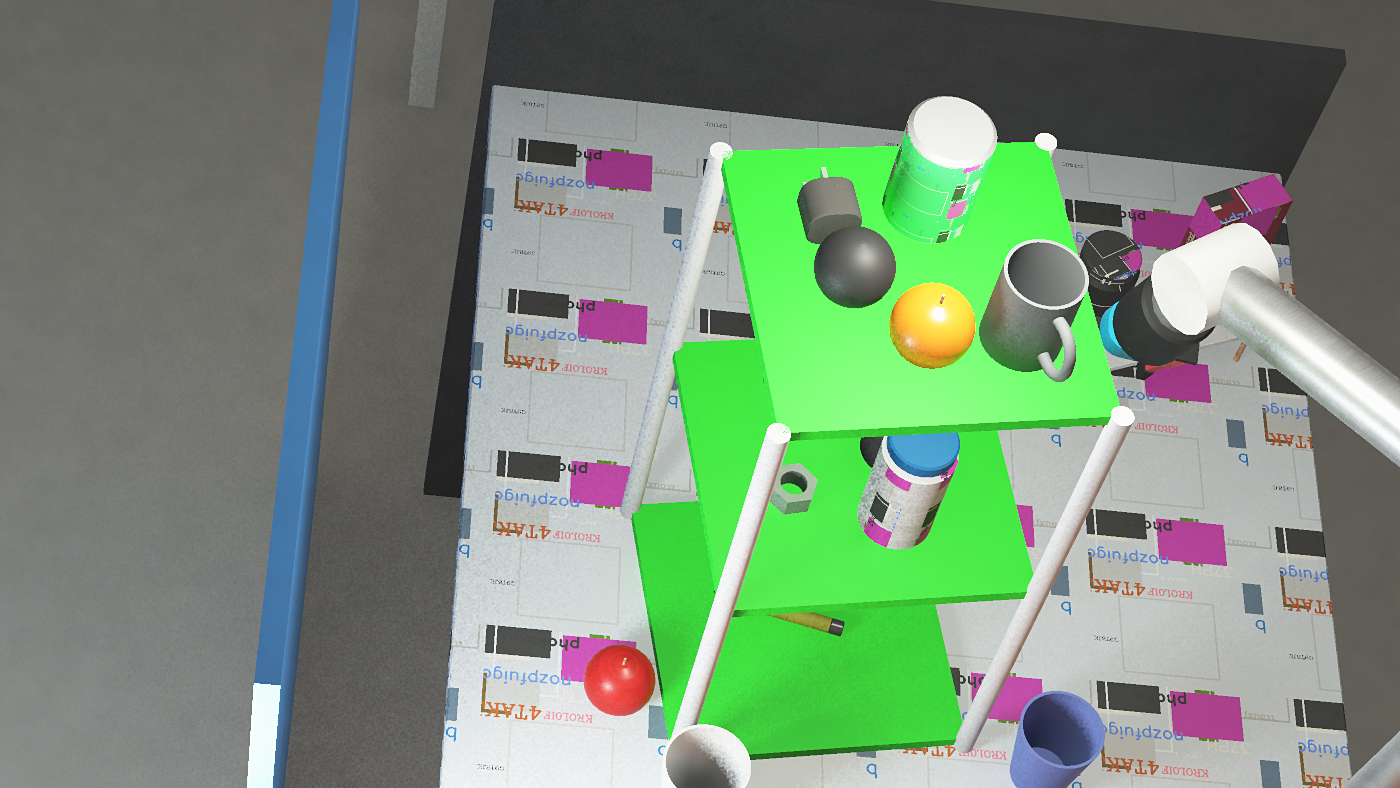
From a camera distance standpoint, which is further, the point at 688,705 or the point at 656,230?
the point at 656,230

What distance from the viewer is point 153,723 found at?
12.130ft

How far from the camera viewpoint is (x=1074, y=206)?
3288 millimetres

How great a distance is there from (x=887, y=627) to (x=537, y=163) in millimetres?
653

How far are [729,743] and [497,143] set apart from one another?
793 mm

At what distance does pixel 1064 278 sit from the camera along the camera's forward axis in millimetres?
2417

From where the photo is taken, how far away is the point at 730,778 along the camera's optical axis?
2.76 m

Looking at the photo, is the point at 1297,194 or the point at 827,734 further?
the point at 1297,194

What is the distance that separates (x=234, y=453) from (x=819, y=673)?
128.2cm

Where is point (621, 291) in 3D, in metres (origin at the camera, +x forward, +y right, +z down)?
(3.128, -0.082, -0.107)

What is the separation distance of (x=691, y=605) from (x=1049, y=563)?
449mm

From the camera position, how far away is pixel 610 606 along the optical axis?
2.91 m

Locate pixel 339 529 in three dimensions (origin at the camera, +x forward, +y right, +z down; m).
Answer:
(3.893, -0.468, 0.176)

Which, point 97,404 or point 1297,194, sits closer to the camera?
point 97,404

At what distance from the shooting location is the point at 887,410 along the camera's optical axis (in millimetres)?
2388

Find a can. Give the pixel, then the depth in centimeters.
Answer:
(939,169), 240.6 centimeters

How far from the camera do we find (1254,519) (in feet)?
10.14

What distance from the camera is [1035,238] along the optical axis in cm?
251.0

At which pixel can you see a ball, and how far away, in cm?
[854, 267], 238.8 cm
